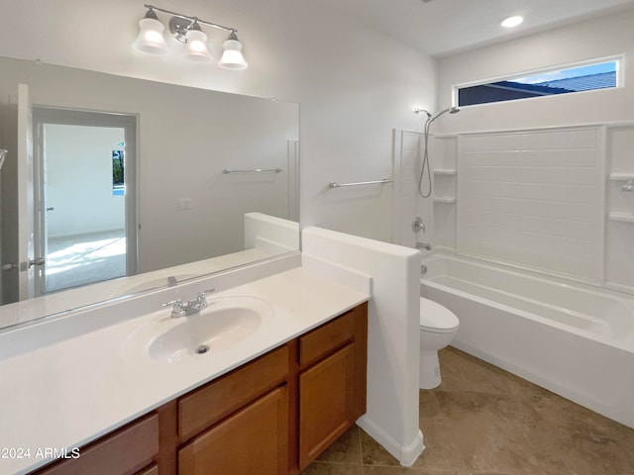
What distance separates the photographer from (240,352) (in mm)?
1147

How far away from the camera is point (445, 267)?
137 inches

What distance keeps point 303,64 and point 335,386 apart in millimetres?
1842

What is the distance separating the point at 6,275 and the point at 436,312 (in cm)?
220

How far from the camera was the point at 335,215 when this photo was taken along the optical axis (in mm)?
2406

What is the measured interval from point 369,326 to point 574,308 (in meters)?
2.02

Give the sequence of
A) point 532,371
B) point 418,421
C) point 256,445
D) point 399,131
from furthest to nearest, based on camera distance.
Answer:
point 399,131 > point 532,371 > point 418,421 > point 256,445

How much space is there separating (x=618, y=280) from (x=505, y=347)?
3.43 ft

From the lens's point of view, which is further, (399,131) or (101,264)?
(399,131)

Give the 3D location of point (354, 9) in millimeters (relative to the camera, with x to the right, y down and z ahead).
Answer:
(248, -1524, 2203)

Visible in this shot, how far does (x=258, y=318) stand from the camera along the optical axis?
1.50 metres

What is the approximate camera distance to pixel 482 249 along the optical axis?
3.26 metres

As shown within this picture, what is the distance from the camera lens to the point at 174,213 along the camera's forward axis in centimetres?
160

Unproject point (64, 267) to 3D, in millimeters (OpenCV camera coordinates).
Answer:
(-1016, 122, 1330)

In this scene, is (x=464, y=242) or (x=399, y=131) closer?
(x=399, y=131)

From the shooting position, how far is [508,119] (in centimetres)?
294

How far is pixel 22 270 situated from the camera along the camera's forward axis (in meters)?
1.23

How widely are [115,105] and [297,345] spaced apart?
1241 millimetres

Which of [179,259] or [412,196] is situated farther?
[412,196]

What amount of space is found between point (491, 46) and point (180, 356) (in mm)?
3445

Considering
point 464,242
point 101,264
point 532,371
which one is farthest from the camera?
point 464,242

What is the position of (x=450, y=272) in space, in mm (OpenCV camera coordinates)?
(1397, 369, 3459)

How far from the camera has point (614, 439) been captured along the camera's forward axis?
176cm
